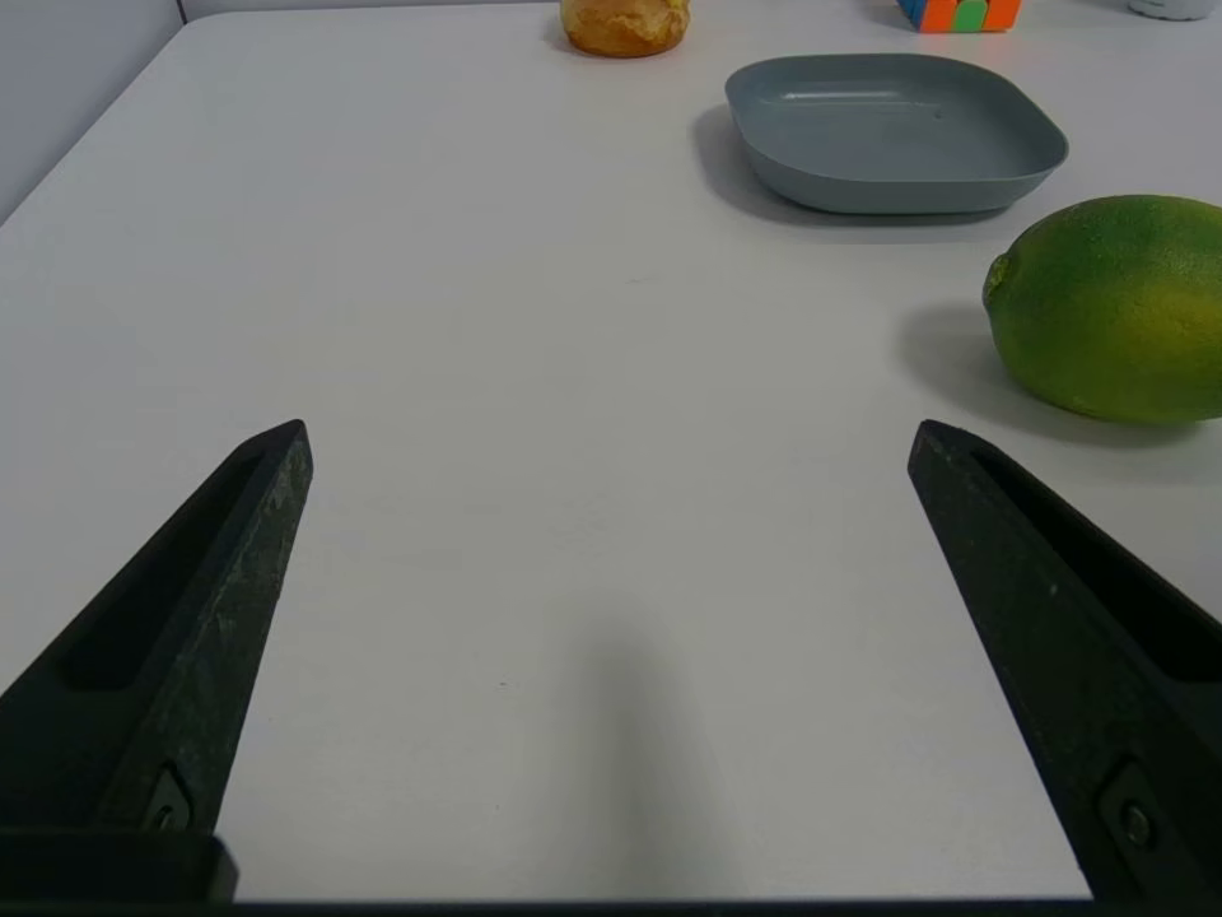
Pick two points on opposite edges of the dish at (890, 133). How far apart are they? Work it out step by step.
Real size ≈ 13.4 cm
Edges: (738, 135), (1064, 135)
Size in pixels = 1064 − 738 = 326 px
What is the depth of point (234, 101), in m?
0.452
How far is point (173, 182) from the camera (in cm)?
38.4
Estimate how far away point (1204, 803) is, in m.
0.067
